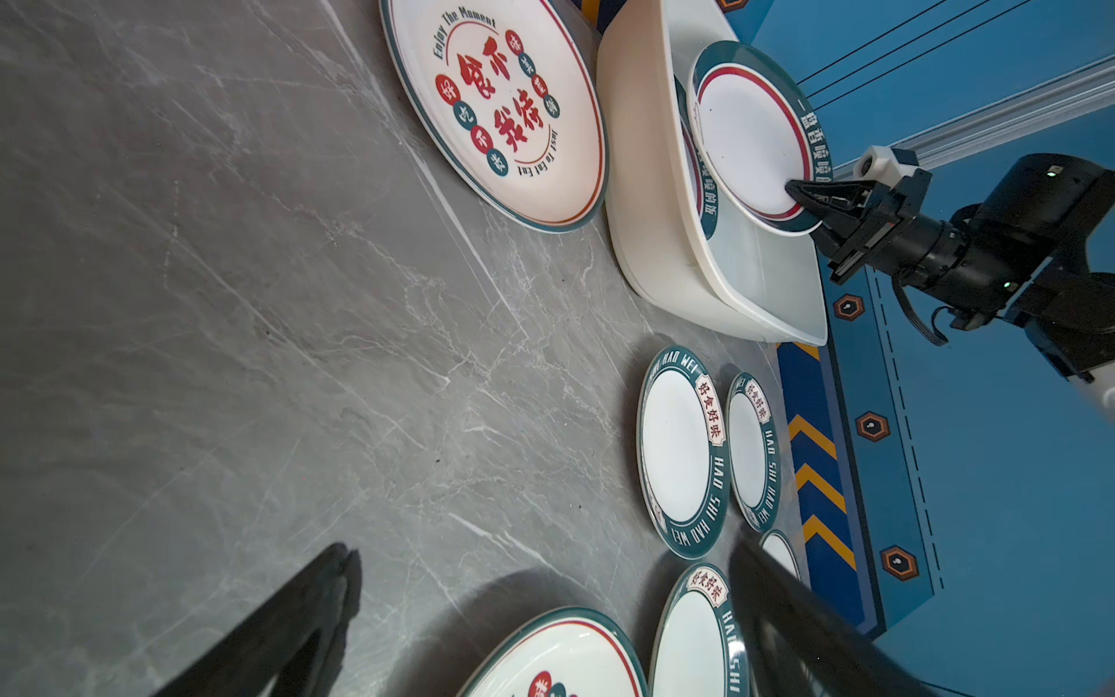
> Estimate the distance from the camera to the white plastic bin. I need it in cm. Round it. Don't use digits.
Twenty-nine centimetres.
